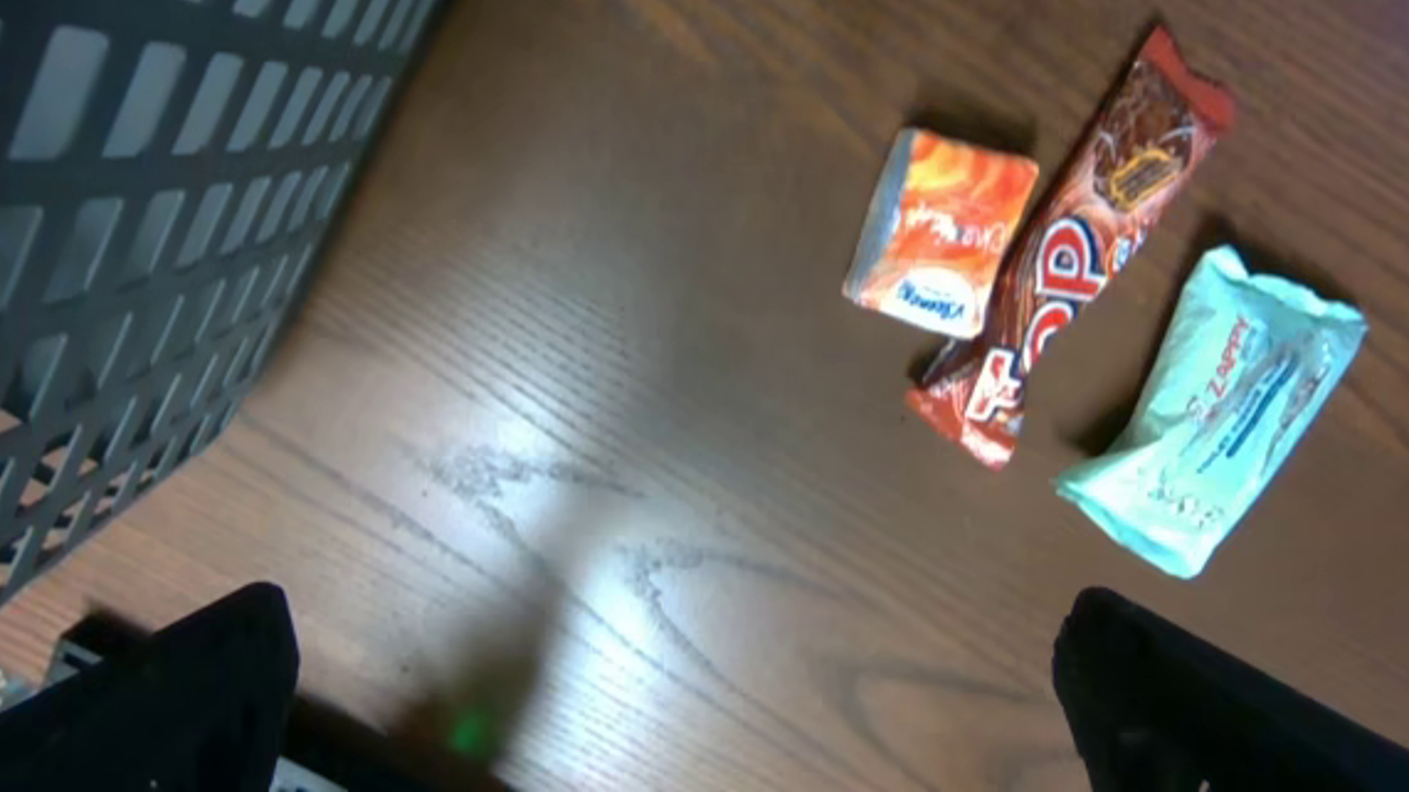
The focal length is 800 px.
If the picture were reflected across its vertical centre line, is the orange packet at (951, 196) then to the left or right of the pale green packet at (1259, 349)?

Right.

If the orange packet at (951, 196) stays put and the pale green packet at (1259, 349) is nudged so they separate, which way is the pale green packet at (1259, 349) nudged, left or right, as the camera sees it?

Right.

